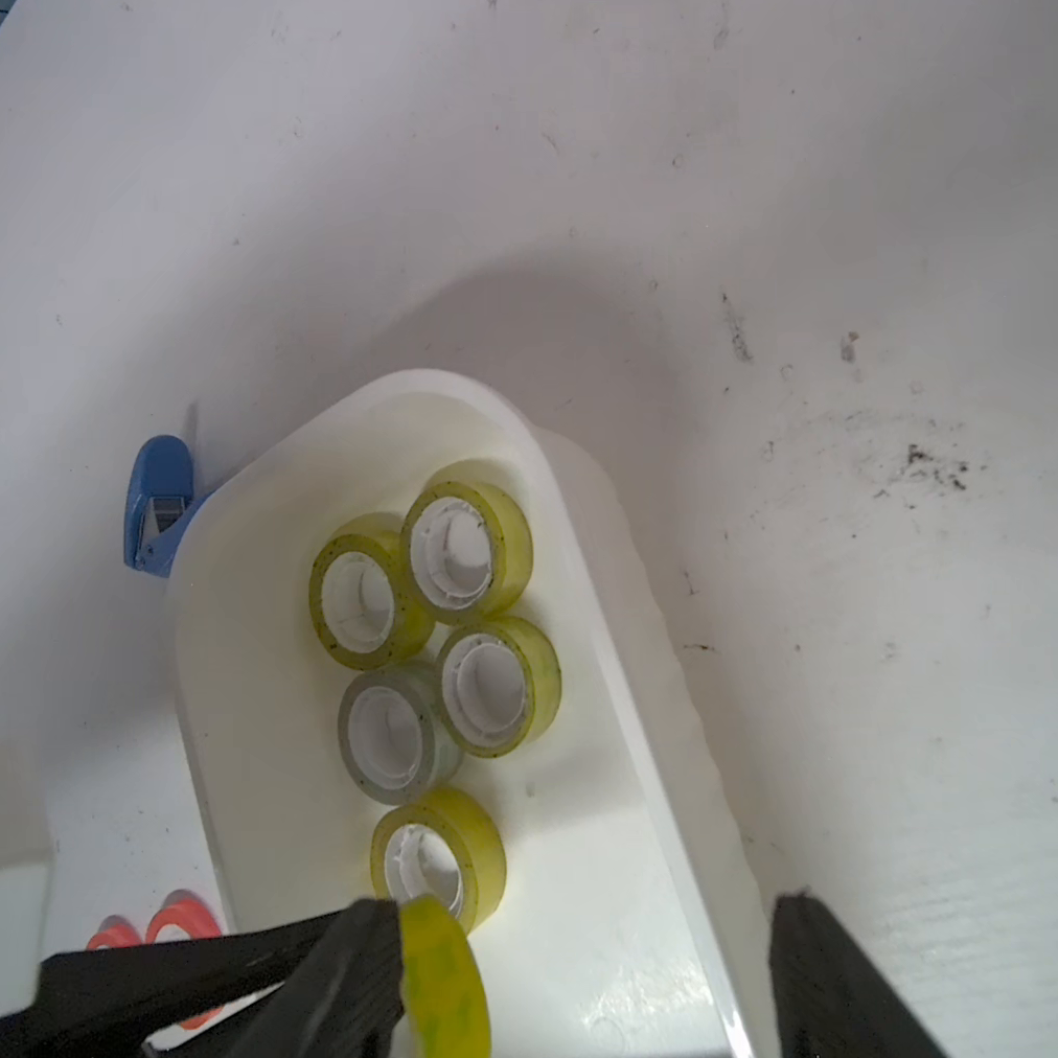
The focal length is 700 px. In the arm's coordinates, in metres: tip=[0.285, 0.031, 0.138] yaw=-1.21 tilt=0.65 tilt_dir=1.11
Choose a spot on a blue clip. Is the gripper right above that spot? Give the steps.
Blue clip: at (161, 505)
Spot straight below the gripper: (779, 717)
Gap right in the image ≈ -0.273 m
Gap up in the image ≈ 0.061 m
Image right, in the arm's axes = (cos(yaw), sin(yaw)) = (cos(-1.21), sin(-1.21)) = (0.353, -0.936)
Image up, in the arm's axes = (-sin(yaw), cos(yaw)) = (0.936, 0.353)
Move = gap right · image right + gap up · image up = -0.273 · (0.353, -0.936) + 0.061 · (0.936, 0.353) = (-0.039, 0.277) m
Goal = tip + move = (0.285, 0.031) + (-0.039, 0.277) = (0.246, 0.308) m
Length of the move = √((-0.039)² + 0.277²) = 0.280 m
Lined up (within 0.02 m)? 0.280 ≥ 0.02, so no
